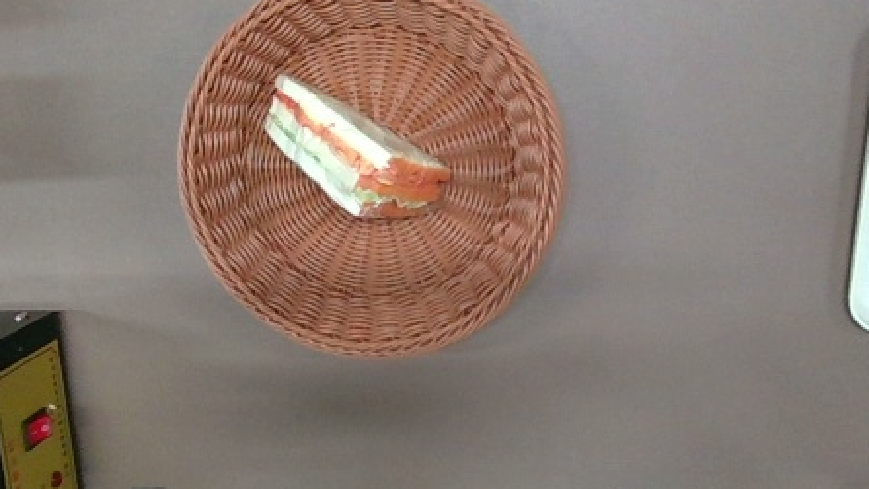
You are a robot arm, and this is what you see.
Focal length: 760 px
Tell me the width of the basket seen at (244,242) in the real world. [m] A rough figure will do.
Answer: Probably around 0.29 m.
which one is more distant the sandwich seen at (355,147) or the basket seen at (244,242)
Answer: The basket, it's more distant.
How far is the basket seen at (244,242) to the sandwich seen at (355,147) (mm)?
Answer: The distance is about 160 mm.
